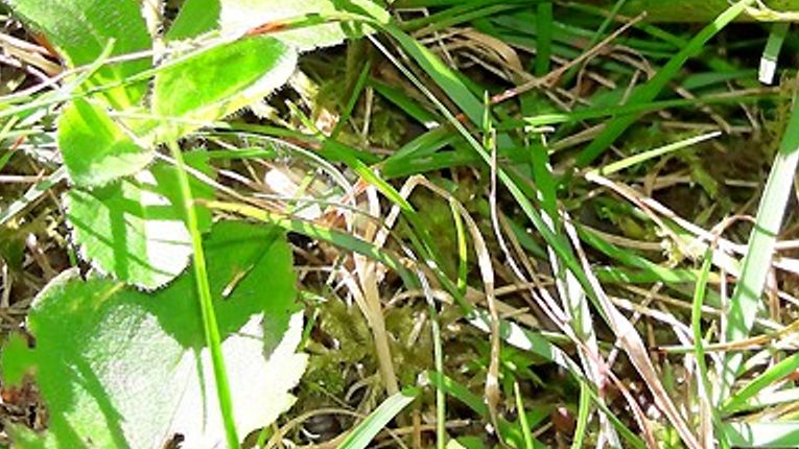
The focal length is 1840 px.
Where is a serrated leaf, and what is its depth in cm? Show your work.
Pixel: (159, 363)
Opposite edges: (15, 432), (297, 297)
Span in pixels = sqrt((297 - 15)**2 + (432 - 297)**2) = 313 px
Actual span ~ 2.5 cm
Distance = focal length * actual span / span in pixels = 1840 * 2.5 / 313 = 14.7 cm
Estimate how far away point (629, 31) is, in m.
0.182
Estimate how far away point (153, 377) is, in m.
0.147
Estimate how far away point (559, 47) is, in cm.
18.0
